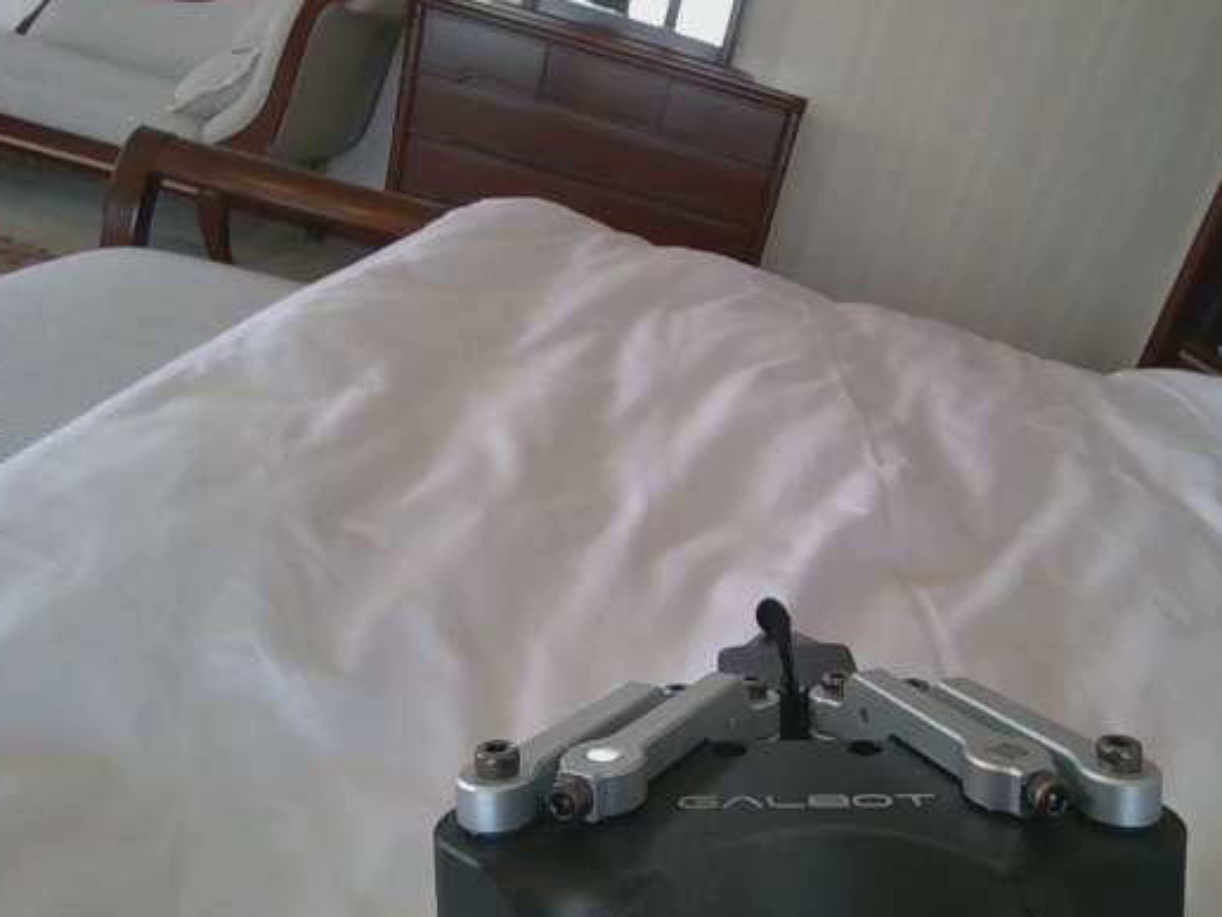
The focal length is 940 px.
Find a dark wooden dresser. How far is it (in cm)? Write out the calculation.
Position in the image: (653, 140)
Edges: (401, 89), (782, 171)
Size in the image = √((782 - 401)² + (171 - 89)²) = 390 px
Actual size ≈ 112.5 cm
Depth = focal length × actual size / size in the image = 940 × 112.5 / 390 = 271.2 cm
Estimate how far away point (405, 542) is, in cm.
45.6
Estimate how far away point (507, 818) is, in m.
0.13
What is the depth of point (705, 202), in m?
2.81
